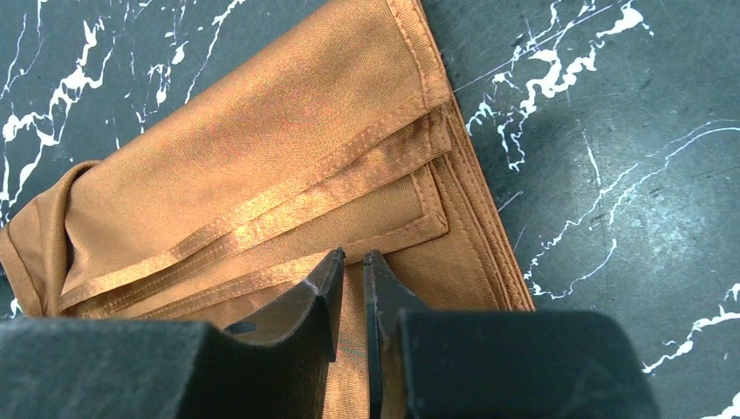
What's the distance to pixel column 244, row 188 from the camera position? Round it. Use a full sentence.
The estimated depth of pixel column 244, row 188 from the camera is 16 cm.
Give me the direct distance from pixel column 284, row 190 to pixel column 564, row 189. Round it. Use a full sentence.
Pixel column 284, row 190 and pixel column 564, row 189 are 10 cm apart.
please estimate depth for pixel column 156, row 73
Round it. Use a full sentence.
The distance between the camera and pixel column 156, row 73 comes out to 18 cm.
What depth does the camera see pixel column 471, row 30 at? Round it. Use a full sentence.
Relative to the camera, pixel column 471, row 30 sits at a depth of 13 cm.
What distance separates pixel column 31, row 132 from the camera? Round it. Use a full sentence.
The distance from the camera to pixel column 31, row 132 is 23 cm.
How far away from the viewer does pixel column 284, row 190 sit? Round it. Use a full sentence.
Judging by eye, pixel column 284, row 190 is 16 cm from the camera.
